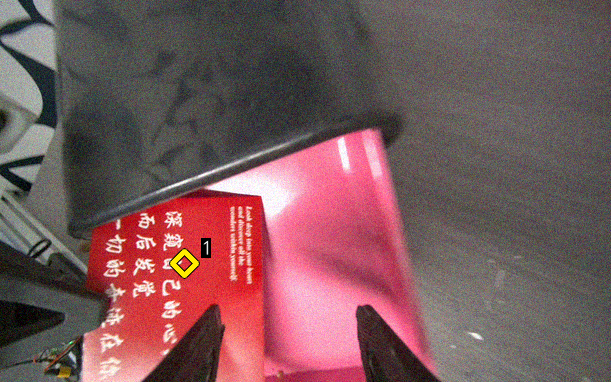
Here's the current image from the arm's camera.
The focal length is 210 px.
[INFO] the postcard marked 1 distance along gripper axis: 42mm
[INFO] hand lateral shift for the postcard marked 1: left: 73mm
